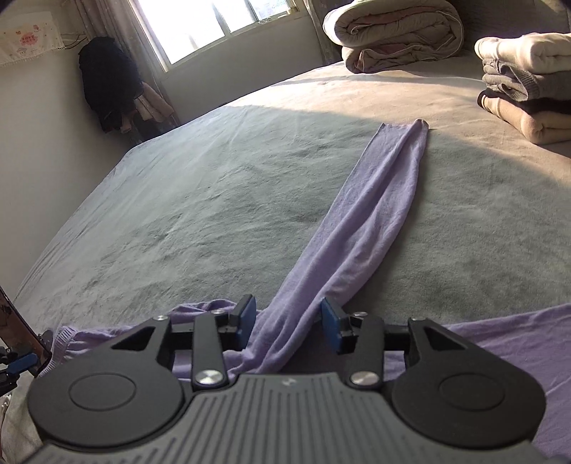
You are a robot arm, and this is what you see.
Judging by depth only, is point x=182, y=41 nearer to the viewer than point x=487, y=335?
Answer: no
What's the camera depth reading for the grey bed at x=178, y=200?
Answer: around 18.6 inches
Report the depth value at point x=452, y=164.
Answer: around 10.1 inches
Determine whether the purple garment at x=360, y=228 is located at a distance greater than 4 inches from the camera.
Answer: yes
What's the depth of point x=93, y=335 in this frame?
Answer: around 9.5 inches
